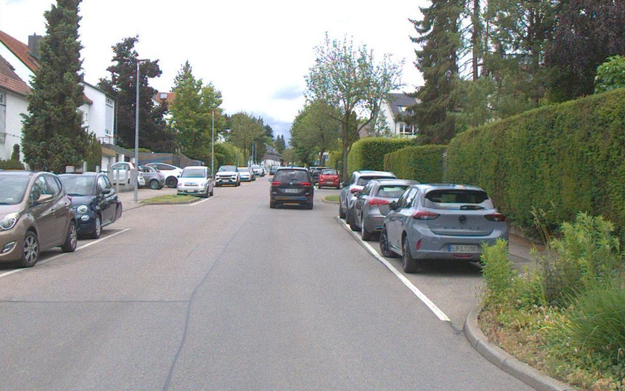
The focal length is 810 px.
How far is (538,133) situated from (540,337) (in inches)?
372

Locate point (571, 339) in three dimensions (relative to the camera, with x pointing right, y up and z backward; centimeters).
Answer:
(225, -120, -714)

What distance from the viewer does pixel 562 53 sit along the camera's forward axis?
110ft

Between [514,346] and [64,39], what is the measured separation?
118 ft

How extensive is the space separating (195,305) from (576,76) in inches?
1288

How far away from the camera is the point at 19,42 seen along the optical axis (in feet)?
209

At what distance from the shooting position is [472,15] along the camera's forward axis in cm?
3713

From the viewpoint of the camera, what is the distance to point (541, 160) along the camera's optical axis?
16543mm

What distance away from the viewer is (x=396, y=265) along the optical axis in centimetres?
1438

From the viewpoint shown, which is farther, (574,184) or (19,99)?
(19,99)

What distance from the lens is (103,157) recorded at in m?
46.3

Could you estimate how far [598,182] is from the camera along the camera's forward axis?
13.7 metres

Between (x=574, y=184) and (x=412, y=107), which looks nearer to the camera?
(x=574, y=184)

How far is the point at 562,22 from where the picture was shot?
33.8 m

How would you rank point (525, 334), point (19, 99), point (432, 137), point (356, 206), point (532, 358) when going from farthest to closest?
point (19, 99) > point (432, 137) > point (356, 206) > point (525, 334) > point (532, 358)

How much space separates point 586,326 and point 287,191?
83.9 ft

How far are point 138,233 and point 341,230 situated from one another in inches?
209

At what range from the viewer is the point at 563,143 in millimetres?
15264

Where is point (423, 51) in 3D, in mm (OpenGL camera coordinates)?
(5923, 7352, -43497)

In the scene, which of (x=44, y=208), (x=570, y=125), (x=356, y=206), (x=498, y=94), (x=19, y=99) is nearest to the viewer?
(x=44, y=208)

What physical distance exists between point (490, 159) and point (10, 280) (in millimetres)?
13028

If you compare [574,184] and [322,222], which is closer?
[574,184]

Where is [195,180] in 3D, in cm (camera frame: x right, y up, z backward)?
(-619, 76, -4283)
